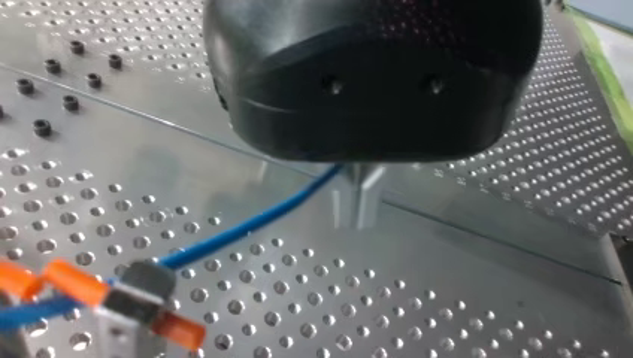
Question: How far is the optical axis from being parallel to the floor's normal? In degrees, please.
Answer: 48 degrees

